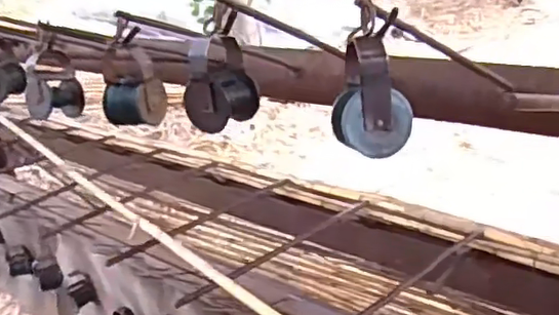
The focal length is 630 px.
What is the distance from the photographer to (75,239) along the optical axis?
4.471 feet

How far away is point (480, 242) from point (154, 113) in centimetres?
38.9

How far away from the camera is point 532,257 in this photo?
0.651 meters

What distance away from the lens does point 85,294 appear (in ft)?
4.516

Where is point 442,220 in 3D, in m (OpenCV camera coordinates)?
(0.201, 0.077, 0.757)

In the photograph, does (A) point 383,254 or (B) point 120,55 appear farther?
(A) point 383,254

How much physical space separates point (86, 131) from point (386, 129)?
1108 mm

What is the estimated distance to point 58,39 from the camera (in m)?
0.769

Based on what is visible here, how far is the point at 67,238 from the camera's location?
1.392 metres

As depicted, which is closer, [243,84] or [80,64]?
[243,84]

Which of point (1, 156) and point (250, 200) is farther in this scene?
point (1, 156)

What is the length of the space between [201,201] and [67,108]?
17.38 inches

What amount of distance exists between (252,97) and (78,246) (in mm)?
922

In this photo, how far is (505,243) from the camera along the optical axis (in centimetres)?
68.4

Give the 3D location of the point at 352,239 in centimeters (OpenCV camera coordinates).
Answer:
(10.3, 11.5, 87.5)

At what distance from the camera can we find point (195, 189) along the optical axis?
1.185 meters

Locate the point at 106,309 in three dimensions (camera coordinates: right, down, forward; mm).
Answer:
(-340, 304, 1322)

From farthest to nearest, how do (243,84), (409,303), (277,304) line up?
(409,303) → (277,304) → (243,84)

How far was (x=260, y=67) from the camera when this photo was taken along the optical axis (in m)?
0.849

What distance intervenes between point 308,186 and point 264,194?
0.065 metres

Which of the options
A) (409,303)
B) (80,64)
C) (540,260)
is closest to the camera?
(540,260)

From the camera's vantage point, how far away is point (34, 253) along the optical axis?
1.574 m

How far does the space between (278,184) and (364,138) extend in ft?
1.749
